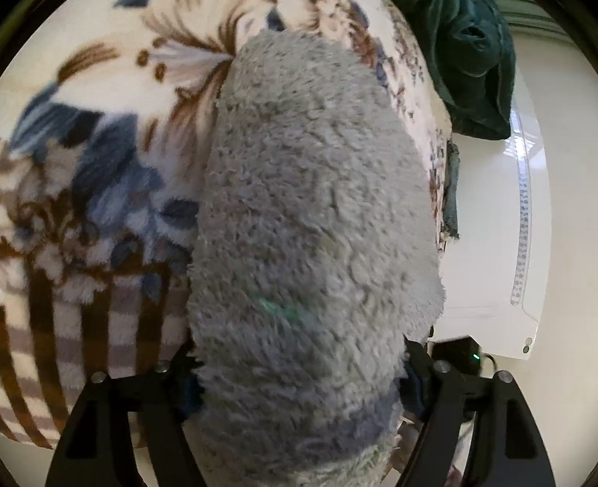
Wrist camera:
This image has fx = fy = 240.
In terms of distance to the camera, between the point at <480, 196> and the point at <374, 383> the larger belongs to the point at <480, 196>.
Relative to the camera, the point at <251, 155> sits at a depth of 86 millimetres.
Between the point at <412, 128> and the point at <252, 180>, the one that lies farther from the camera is the point at <412, 128>.
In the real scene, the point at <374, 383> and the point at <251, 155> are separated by 93 millimetres, point to point.
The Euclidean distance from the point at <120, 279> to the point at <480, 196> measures 1005 millimetres.
